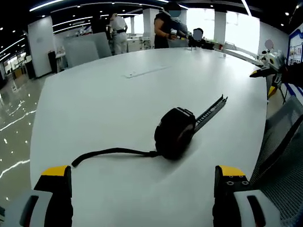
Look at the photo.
Q1. ok so the tape measure at (175, 132) and pixel (69, 178), which one is further away from the camera in this shot
A1. The tape measure at (175, 132).

Q2. ok so the blade at (211, 111) and pixel (158, 18), which one is further away from the camera in this shot
A2. Pixel (158, 18).

Q3. ok so pixel (144, 162) and pixel (187, 204), which one is further away from the camera in this shot
A3. Pixel (144, 162).

